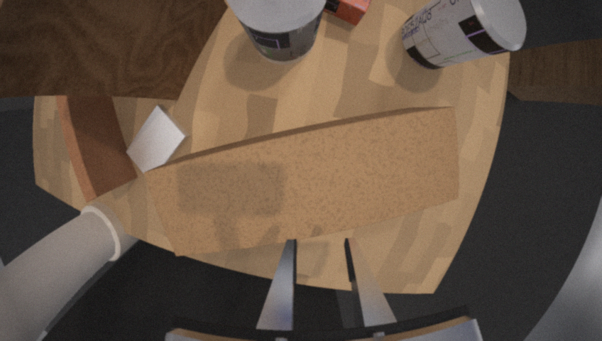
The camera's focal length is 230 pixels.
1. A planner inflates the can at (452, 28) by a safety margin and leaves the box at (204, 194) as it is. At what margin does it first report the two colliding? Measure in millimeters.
48 millimeters
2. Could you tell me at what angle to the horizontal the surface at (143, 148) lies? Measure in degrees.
0°
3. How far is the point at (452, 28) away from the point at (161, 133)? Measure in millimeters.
283 millimeters
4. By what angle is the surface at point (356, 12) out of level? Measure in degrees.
89°
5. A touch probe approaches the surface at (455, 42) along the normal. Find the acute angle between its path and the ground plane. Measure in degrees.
0°
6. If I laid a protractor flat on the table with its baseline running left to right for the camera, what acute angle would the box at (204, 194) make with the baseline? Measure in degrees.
12°
